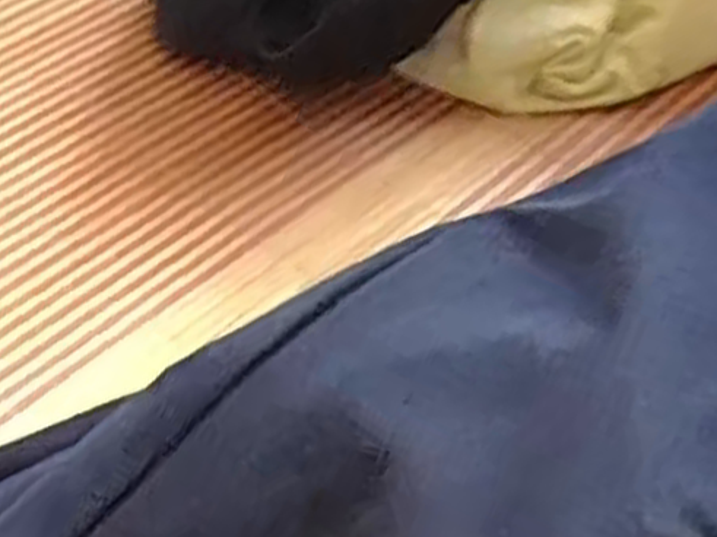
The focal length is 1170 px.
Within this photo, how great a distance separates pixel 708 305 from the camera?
42.5 cm

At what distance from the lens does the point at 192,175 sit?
1.700ft

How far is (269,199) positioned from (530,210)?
11.8cm

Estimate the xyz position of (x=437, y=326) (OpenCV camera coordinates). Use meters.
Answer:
(0.027, 0.020, 0.409)

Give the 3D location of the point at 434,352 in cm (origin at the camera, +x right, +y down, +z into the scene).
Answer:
(2.5, 2.8, 40.1)

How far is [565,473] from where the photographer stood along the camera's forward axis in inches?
14.59

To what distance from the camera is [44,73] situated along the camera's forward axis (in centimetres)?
56.1

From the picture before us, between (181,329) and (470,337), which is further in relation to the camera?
(181,329)

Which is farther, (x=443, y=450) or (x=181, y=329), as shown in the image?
(x=181, y=329)

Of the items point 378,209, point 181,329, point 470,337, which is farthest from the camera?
point 378,209

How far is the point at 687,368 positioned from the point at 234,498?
16.1cm

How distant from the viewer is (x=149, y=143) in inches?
20.86

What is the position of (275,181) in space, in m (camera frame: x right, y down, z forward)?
(-0.037, -0.039, 0.518)

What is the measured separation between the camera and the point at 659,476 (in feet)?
1.236

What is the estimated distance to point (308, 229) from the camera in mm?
499

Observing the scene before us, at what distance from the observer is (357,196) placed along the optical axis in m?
0.518

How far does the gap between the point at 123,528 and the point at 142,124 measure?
229 millimetres

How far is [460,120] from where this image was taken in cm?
55.1

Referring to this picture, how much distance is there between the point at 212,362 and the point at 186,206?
0.121 metres

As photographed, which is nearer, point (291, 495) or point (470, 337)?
point (291, 495)

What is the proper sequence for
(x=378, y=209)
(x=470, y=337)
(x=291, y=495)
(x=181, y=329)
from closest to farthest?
(x=291, y=495), (x=470, y=337), (x=181, y=329), (x=378, y=209)

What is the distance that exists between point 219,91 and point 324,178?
0.239 feet

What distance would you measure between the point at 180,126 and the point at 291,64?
0.060 metres
